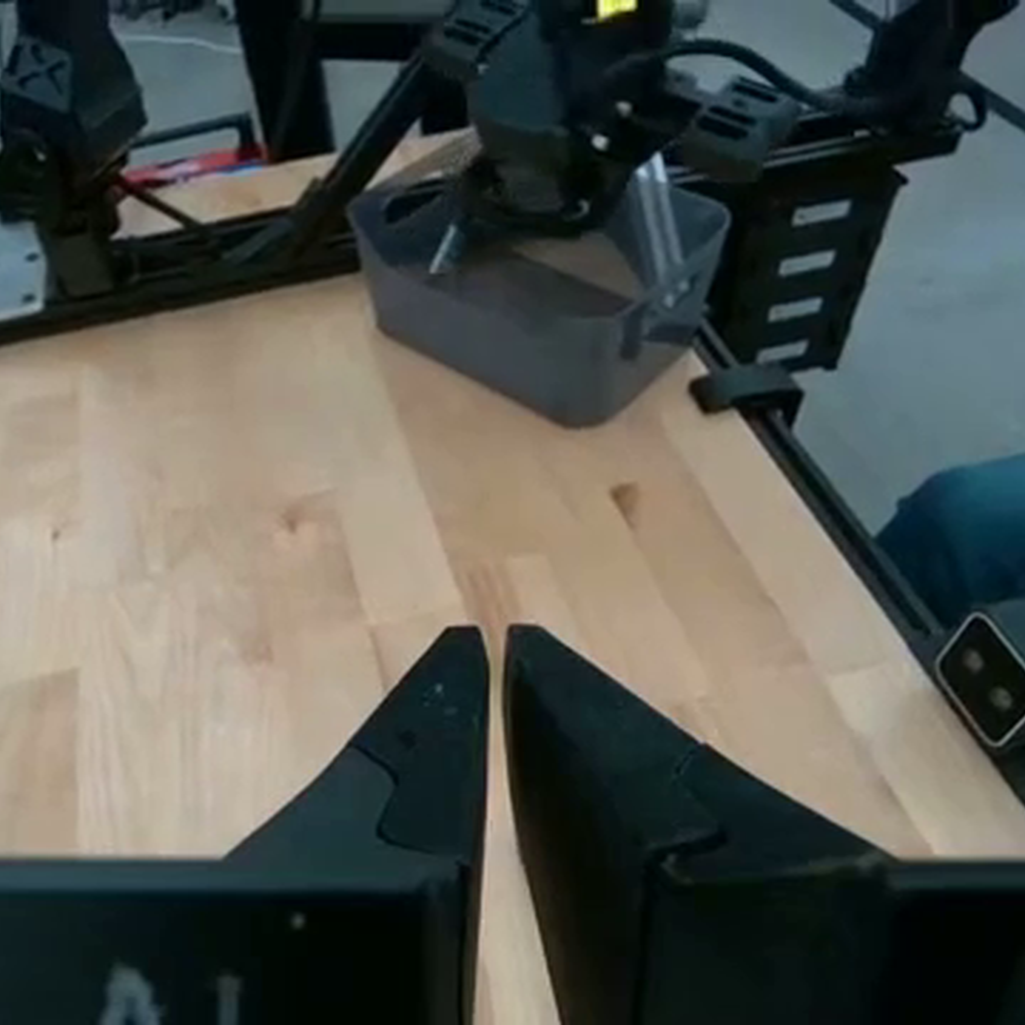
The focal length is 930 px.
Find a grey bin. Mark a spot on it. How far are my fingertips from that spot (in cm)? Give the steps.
Where the fingertips would meet: at (491, 683), depth ≈ 11.0 cm
Grey bin: at (559, 345), depth ≈ 47.7 cm
Ahead = object depth - fingertip depth = 47.7 - 11.0 = 36.7 cm
Right of the fingertips ≈ 6.9 cm
Down from the fingertips ≈ -11.0 cm
Total distance = √(ahead² + right² + down²) = √(36.7² + 6.9² + (-11.0)²) = 38.9 cm
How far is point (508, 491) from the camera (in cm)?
49.4
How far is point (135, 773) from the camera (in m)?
0.401
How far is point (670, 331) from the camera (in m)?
0.527
